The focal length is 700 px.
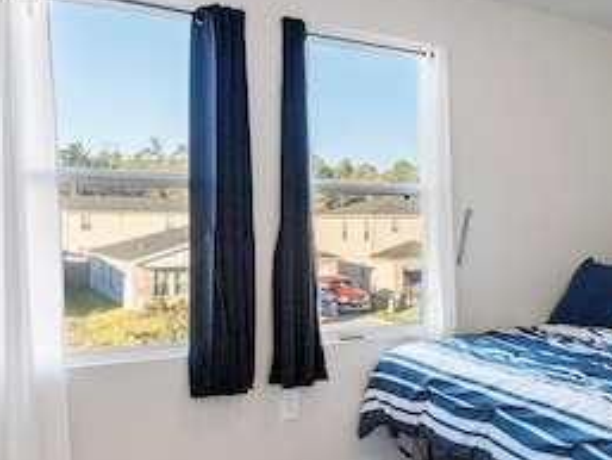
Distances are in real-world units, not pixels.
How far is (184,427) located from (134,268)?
2.24 ft

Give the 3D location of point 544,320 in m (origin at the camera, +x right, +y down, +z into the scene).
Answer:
(1.34, 0.51, 3.74)

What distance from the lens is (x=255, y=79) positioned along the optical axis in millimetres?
3088

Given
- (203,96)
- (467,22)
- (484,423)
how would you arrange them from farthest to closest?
(467,22) → (203,96) → (484,423)

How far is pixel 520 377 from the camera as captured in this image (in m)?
2.50

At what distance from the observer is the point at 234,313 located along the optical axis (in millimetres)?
2996

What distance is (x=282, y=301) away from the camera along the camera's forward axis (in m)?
3.08

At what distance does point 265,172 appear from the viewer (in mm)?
3108

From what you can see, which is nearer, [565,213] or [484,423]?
[484,423]

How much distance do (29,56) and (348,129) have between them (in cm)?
134

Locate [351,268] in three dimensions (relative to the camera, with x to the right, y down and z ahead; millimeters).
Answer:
(238, 186, 3423)

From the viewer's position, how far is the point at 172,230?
3.08m

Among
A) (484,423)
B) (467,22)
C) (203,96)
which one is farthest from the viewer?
(467,22)

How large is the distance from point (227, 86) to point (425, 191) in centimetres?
108

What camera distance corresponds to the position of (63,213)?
2.90 meters

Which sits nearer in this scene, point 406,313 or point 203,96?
point 203,96

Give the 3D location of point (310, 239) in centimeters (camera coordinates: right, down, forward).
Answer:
(4, 4, 313)

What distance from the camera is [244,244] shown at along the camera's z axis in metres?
3.00

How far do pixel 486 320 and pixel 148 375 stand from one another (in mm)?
1683

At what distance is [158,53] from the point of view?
3.05 metres

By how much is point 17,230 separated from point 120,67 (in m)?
0.77

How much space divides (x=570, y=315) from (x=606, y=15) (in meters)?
1.71
